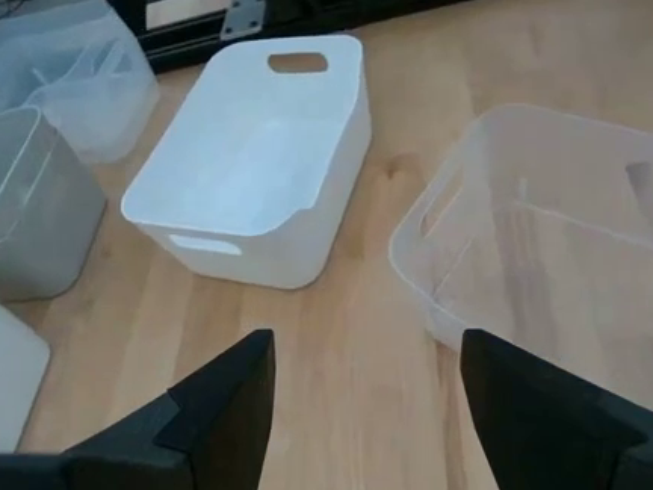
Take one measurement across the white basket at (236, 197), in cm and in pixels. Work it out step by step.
Physical span ~ 15.2 cm
Edge pixels: (175, 118), (352, 184)
Span in pixels = sqrt((352 - 175)**2 + (184 - 118)**2) = 189 px
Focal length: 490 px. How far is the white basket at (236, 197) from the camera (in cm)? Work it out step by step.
Distance = focal length * physical span / span in pixels = 490 * 15.2 / 189 = 39.4 cm
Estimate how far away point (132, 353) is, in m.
0.379
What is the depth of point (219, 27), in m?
0.575
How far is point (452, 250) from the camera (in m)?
0.349
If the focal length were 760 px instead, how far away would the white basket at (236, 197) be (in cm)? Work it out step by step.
Distance = focal length * physical span / span in pixels = 760 * 15.2 / 189 = 61.1 cm
